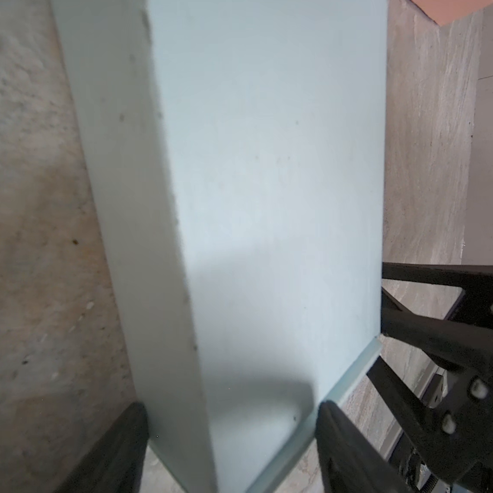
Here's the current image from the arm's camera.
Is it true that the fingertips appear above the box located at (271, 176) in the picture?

No.

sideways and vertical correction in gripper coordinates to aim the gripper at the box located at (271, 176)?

The gripper should go 1.1 cm right and 7.0 cm up.

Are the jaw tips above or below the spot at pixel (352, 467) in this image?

The jaw tips appear above the spot at pixel (352, 467) in the image.

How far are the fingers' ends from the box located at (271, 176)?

The gap is 7.2 cm.

